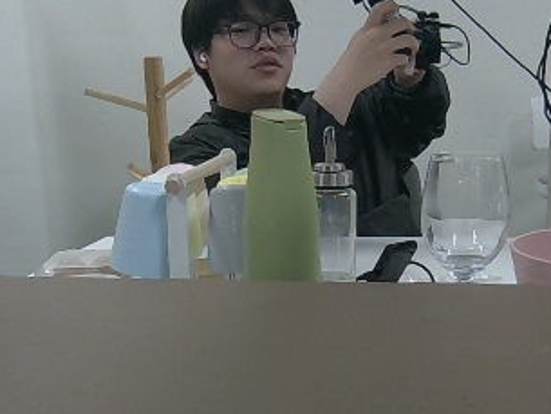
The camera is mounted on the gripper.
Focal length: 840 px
Q: Along the optical axis, what's the offset from the spot at (374, 357) to the spot at (214, 107) in centimetres?
A: 102.7 centimetres
Q: Along the optical axis, what's the offset from the spot at (391, 358) to the spot at (387, 22) in centimetres?
A: 83.4 centimetres
Q: Along the optical axis, what's the offset from the spot at (58, 311) to the spot at (134, 190) in centimetres?
A: 20.8 centimetres
Q: Is the gap between the camera and the spot at (228, 65) smaller than 80 centimetres? Return a boolean.
A: False
Q: How far apart are the spot at (214, 107) and the spot at (58, 311) in real space, point to point in centimetres?
A: 94.3 centimetres
